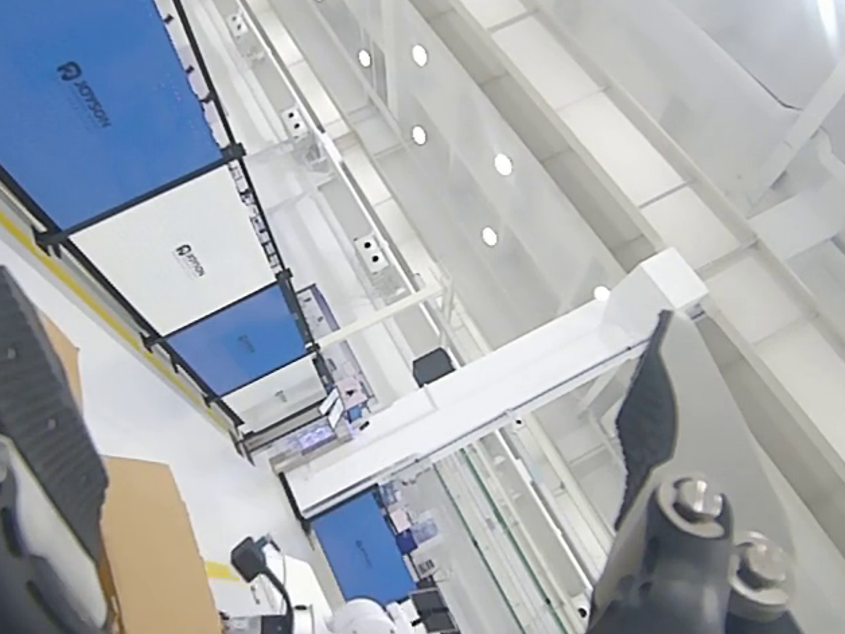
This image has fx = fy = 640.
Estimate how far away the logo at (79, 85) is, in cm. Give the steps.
Actual span ≈ 35.1 cm
Endpoints: (62, 62), (109, 125)
Span in pixels = √((109 - 62)² + (125 - 62)²) = 79 px
Distance from the camera = focal length · actual span / span in pixels = 640 · 35.1 / 79 = 284.4 cm
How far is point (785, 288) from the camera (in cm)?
722.6
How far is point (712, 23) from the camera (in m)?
6.46
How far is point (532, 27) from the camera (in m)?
8.58
